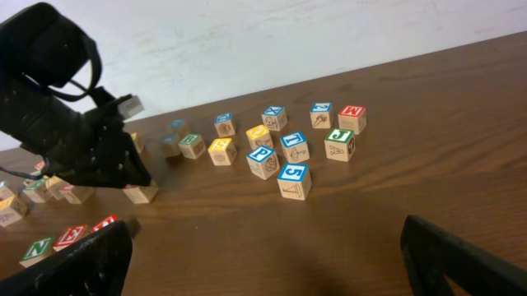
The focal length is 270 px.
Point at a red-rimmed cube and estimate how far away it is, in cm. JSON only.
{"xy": [76, 233], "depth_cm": 32.1}
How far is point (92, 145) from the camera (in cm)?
30.3
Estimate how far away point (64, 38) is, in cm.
27.4
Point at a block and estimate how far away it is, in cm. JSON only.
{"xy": [295, 176], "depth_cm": 30.3}
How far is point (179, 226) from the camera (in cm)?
32.8
